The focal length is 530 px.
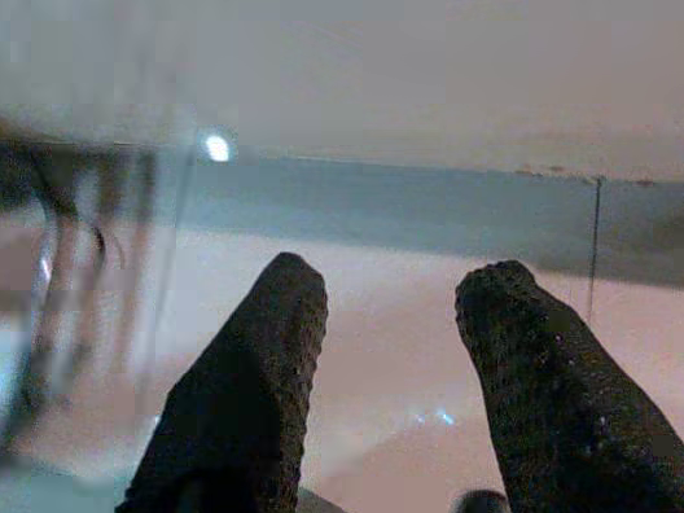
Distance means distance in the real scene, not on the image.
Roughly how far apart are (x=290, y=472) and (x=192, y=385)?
1.9 cm

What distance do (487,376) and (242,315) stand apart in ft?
0.141

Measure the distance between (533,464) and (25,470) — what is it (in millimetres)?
908

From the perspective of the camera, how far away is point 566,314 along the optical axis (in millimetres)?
76

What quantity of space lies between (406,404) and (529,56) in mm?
462

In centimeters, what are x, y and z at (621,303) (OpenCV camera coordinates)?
(33.2, 5.6, 60.7)

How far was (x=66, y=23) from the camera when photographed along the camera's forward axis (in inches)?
14.47

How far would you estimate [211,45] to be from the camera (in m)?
0.361

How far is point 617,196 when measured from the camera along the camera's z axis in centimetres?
62.6

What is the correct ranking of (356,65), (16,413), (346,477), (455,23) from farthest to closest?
(16,413)
(346,477)
(356,65)
(455,23)

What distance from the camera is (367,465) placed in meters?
0.651

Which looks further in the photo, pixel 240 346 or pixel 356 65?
pixel 356 65

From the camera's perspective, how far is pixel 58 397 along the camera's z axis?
2.566 ft

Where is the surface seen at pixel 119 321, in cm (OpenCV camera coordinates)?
(-32.3, 9.5, 77.6)

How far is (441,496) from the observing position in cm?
62.3

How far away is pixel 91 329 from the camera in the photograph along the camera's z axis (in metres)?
0.785

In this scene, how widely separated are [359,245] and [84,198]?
0.453 metres

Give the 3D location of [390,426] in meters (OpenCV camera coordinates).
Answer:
(0.061, 0.211, 0.651)

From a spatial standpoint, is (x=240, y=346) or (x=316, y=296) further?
(x=316, y=296)

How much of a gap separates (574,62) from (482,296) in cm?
26.4

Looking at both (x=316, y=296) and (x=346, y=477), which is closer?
(x=316, y=296)

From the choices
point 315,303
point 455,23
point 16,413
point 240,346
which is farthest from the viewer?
point 16,413

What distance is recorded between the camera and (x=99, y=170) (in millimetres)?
837
